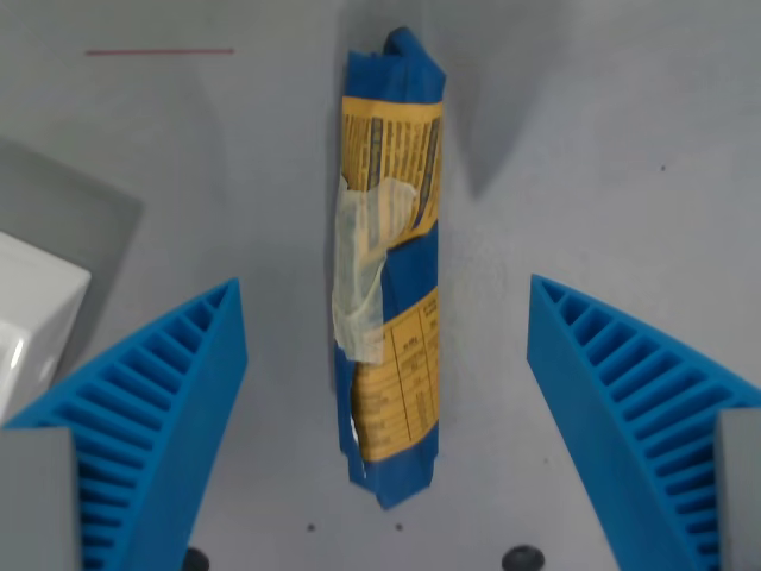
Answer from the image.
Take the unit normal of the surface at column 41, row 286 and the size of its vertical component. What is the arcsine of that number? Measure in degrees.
2
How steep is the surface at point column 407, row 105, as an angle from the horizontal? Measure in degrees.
8
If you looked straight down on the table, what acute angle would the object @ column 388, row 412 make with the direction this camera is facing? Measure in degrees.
2
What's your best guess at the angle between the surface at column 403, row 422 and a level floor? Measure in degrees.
34
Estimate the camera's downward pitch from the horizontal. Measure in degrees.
67
